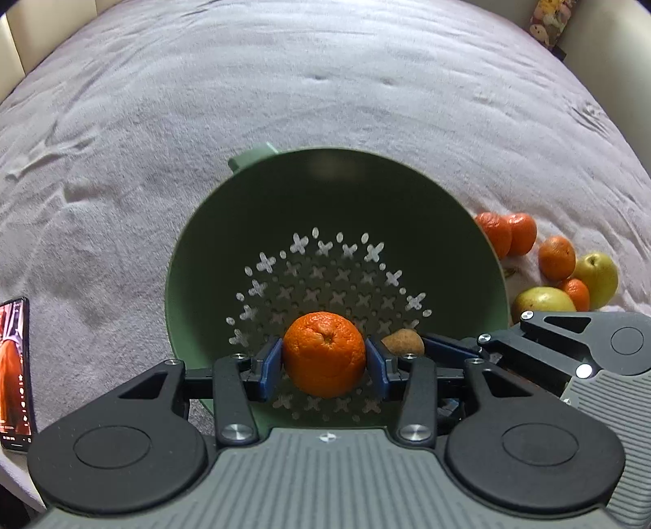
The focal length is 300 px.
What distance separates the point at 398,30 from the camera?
501 millimetres

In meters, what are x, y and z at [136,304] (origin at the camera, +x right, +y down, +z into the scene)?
(-0.154, 0.026, 0.210)

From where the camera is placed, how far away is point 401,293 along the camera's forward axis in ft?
0.799

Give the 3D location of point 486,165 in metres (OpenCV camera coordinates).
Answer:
(0.195, -0.130, 0.320)

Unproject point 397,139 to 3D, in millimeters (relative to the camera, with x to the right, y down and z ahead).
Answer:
(81, -153, 320)

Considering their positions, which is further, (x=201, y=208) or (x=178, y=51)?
(x=178, y=51)

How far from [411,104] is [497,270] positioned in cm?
29.4

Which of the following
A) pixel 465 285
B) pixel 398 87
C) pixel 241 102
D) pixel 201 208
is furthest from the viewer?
pixel 398 87

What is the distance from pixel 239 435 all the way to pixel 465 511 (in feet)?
0.167

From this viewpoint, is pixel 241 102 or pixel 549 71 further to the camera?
pixel 549 71

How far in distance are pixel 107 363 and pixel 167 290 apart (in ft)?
0.407

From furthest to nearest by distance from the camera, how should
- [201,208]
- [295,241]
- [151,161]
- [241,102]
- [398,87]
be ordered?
[398,87], [241,102], [151,161], [295,241], [201,208]

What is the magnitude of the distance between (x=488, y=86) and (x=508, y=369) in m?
0.539

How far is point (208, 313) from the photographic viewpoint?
0.587 feet

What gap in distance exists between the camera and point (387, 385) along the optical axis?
98 millimetres

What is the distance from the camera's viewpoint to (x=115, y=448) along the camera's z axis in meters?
0.046

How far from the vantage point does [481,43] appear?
22.17 inches

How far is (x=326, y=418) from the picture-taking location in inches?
7.44

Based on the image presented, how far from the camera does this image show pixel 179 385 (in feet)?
0.267

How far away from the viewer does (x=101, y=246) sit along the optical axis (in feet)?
0.741

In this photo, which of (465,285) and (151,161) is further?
(151,161)

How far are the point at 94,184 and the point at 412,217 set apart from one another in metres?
0.328

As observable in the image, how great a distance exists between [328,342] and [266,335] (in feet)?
0.323
